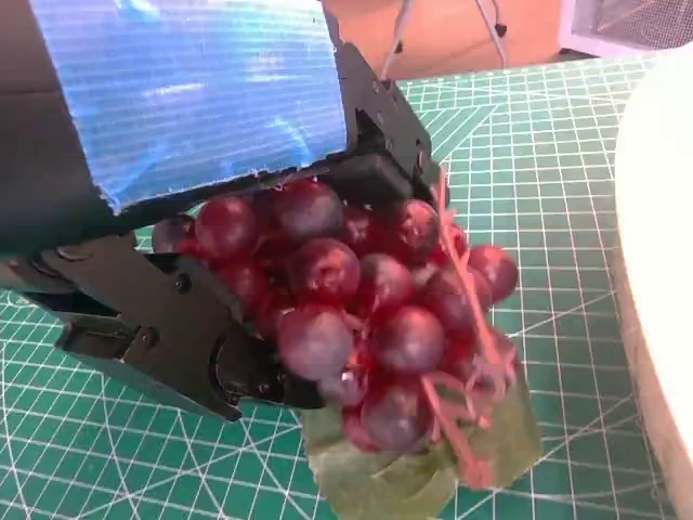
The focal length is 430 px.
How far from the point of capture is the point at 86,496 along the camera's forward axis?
14.0cm

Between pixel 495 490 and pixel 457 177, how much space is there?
0.465ft

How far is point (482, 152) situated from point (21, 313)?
249 mm

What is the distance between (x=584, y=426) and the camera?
0.400ft

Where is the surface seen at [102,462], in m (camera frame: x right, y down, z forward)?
(-0.085, 0.070, 0.147)

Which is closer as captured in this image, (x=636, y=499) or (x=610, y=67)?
(x=636, y=499)

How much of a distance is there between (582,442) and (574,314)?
0.146 feet

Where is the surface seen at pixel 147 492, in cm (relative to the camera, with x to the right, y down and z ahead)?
(-6.4, 7.4, 13.6)

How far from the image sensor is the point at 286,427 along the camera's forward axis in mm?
141

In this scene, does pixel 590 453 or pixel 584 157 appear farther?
pixel 584 157

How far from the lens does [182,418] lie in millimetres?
152

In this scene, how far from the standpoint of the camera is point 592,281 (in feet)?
0.504

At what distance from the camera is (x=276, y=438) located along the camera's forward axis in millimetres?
139

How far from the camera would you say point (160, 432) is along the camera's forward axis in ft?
0.493

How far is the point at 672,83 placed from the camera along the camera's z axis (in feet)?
0.396

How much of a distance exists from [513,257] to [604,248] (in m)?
0.034

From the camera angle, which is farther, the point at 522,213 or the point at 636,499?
the point at 522,213

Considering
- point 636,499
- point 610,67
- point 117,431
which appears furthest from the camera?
point 610,67

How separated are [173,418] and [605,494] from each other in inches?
5.40

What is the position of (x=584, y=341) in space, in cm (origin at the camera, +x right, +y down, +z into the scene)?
(7.9, 2.6, 13.9)

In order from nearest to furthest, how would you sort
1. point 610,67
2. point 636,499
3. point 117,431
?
point 636,499 → point 117,431 → point 610,67

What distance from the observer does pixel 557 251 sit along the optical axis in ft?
0.544

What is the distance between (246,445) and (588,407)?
0.107 m
